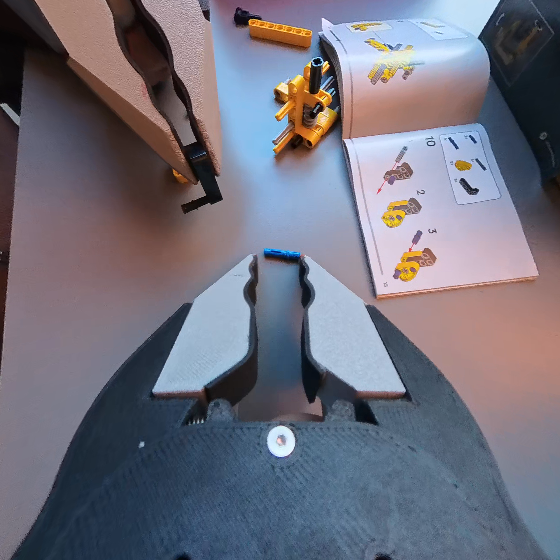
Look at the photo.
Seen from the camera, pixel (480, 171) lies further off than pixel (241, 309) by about 7.3 cm.
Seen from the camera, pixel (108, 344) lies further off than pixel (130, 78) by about 4.3 cm.
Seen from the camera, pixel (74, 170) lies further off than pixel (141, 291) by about 2.4 cm.
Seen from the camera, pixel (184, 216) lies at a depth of 16.6 cm.
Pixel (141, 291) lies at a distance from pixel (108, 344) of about 3.7 cm.
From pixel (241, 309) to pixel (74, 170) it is 18.9 cm.
